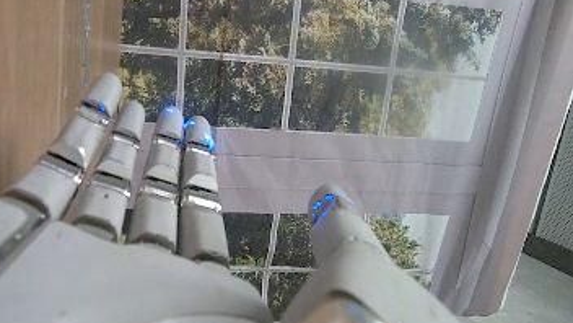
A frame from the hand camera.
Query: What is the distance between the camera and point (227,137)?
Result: 655 millimeters.
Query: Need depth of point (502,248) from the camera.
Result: 889 millimeters.
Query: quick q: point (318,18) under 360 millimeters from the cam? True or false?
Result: False.
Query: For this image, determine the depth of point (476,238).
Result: 876 millimeters.
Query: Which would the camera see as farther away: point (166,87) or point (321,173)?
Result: Point (321,173).
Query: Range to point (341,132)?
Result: 727 millimeters.
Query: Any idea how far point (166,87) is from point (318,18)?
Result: 288 millimeters.
